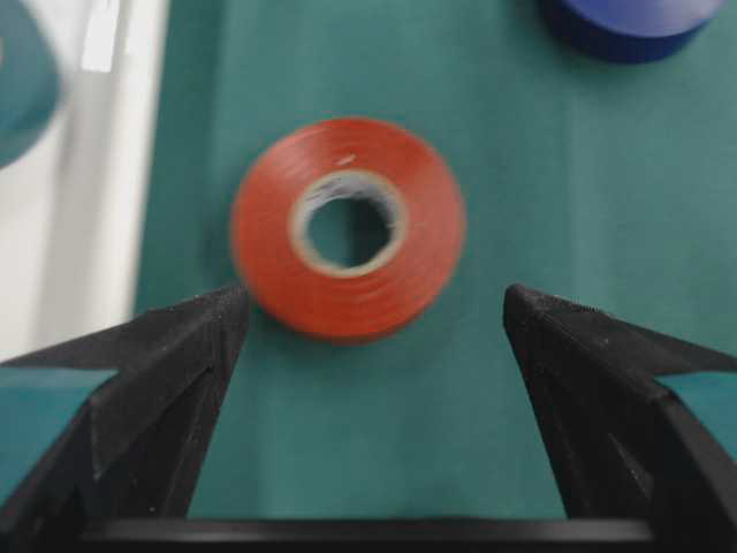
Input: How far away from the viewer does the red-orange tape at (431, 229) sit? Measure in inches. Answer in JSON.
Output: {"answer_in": 9.4}
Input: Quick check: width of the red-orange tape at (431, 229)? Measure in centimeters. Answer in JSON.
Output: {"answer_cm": 7.5}
